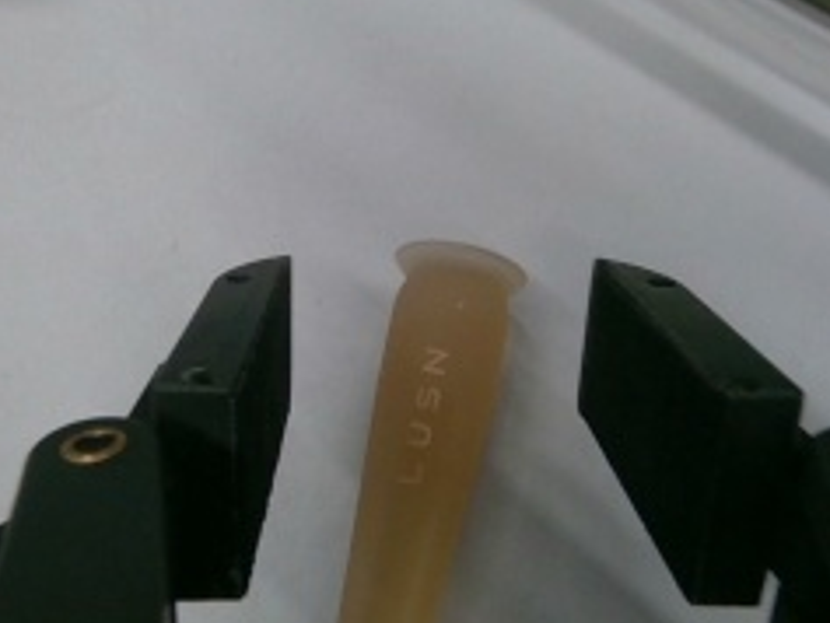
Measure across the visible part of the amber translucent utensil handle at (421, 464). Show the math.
Physical span: about 1.7 cm
Endpoints: (364, 455), (478, 473)
Apparent span = sqrt((478 - 364)^2 + (473 - 455)^2) = 115 px
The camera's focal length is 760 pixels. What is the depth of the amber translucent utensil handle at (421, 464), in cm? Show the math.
Depth = focal length * physical span / apparent span = 760 * 1.7 / 115 = 11.2 cm
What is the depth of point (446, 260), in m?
0.127
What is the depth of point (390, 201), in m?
0.137
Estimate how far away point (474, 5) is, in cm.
15.3
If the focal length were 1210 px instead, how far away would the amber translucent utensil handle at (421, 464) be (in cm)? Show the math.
Depth = focal length * physical span / apparent span = 1210 * 1.7 / 115 = 17.9 cm
